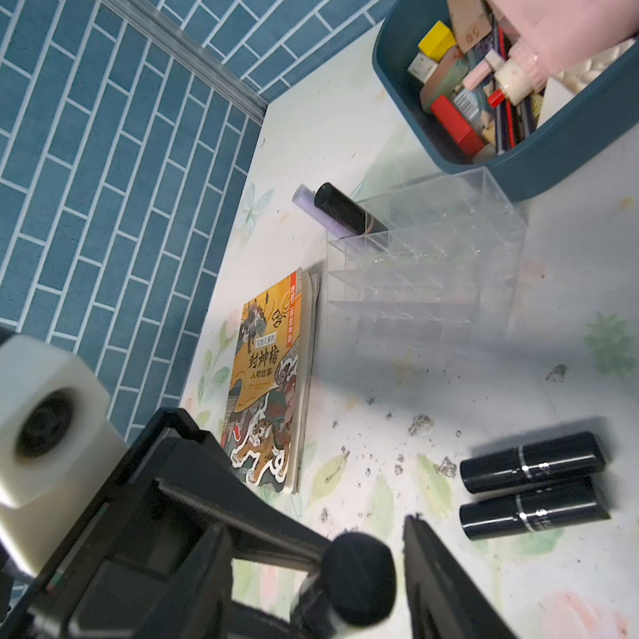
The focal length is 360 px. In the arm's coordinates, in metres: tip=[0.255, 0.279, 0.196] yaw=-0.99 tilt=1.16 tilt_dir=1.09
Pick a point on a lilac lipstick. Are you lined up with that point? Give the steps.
Lilac lipstick: at (304, 194)
Going straight down, the gripper lands at: (372, 535)
Offset right in the picture ≈ -0.088 m
Offset up in the picture ≈ 0.234 m
Picture right, in the arm's axes = (cos(yaw), sin(yaw)) = (cos(-0.99), sin(-0.99)) = (0.549, -0.836)
Picture up, in the arm's axes = (-sin(yaw), cos(yaw)) = (0.836, 0.549)
Move = offset right × picture right + offset up × picture up = -0.088 × (0.549, -0.836) + 0.234 × (0.836, 0.549) = (0.147, 0.202) m
Target = tip + move = (0.255, 0.279) + (0.147, 0.202) = (0.402, 0.481) m
Distance to move = √(0.147² + 0.202²) = 0.250 m
Lined up (within 0.02 m)? 0.250 ≥ 0.02, so no
